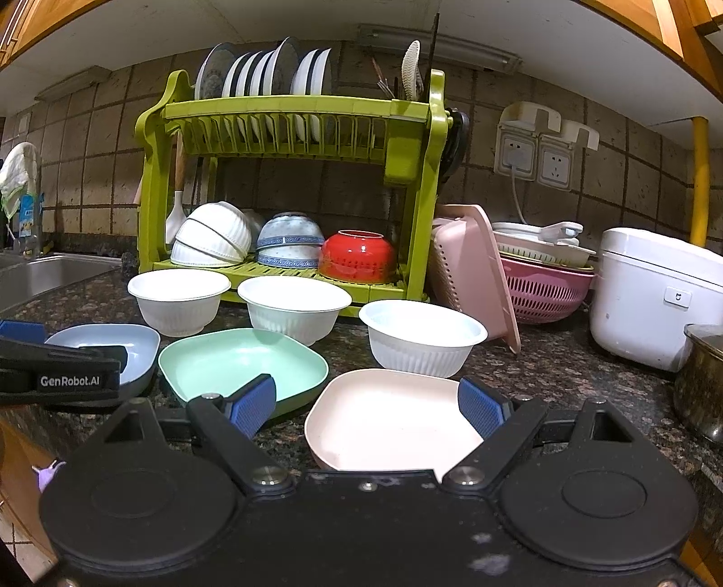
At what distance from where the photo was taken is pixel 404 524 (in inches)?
1.76

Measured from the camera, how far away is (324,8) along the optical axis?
459 mm

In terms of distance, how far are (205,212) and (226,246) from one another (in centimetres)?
6.7

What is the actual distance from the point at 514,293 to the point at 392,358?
0.939 ft

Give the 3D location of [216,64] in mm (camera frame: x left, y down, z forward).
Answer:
(255, -384, 417)

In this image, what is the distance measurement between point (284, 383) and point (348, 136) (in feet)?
1.19

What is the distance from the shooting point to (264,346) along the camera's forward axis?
1.085 ft

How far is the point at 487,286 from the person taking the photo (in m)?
0.41

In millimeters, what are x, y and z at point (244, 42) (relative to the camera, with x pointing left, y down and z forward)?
(301, -604, 590)

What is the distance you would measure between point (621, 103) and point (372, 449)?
35.81 inches

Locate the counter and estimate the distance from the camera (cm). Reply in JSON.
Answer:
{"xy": [565, 375], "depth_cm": 36.2}

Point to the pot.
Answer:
(703, 384)

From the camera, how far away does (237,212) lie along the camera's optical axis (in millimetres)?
489

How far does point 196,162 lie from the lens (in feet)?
1.94

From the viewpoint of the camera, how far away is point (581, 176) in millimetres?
666

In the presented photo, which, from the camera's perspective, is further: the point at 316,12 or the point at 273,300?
the point at 316,12

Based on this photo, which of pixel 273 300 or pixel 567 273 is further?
pixel 567 273

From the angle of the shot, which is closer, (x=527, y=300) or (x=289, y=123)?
(x=289, y=123)

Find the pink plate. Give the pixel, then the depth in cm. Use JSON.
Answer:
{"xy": [393, 416], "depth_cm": 25.5}

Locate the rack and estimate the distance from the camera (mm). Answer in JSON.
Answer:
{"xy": [289, 136], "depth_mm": 457}

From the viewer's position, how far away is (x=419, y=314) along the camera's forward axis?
38.7 centimetres
